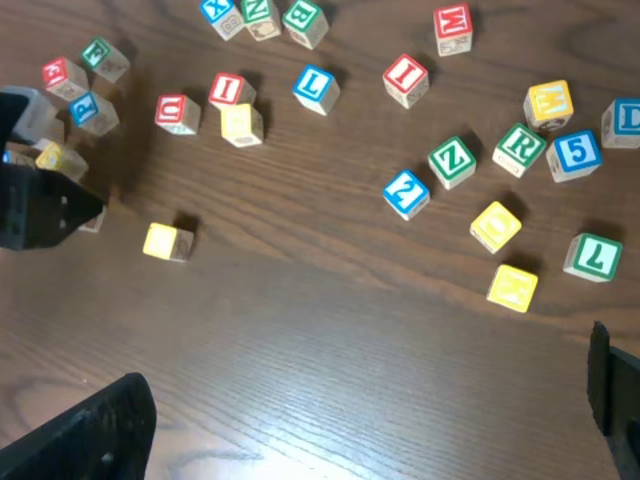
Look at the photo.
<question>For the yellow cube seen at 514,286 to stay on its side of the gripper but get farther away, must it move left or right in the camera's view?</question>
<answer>Right</answer>
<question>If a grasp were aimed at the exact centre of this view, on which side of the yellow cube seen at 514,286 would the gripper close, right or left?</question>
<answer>Left</answer>
